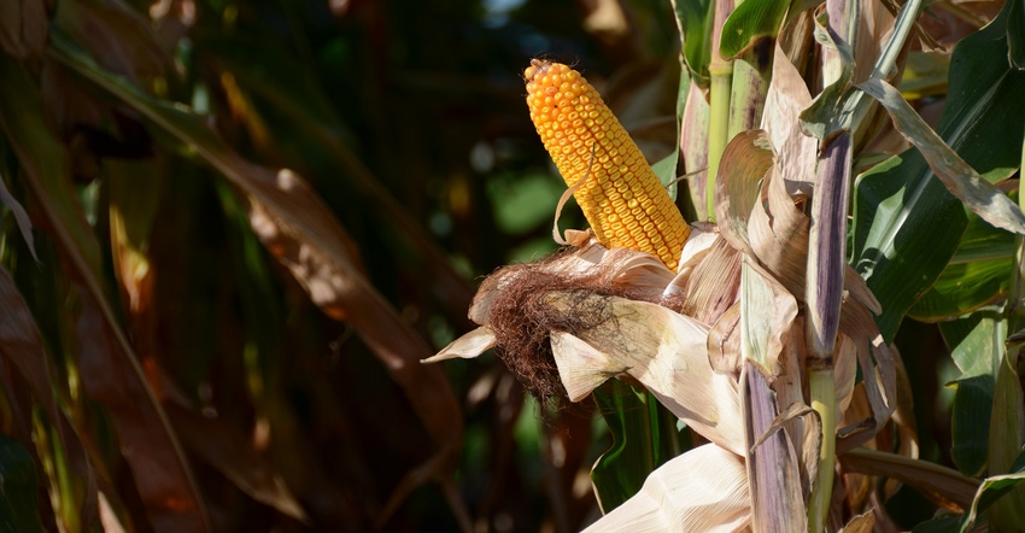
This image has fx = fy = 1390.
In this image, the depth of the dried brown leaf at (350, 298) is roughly 1096 millimeters.
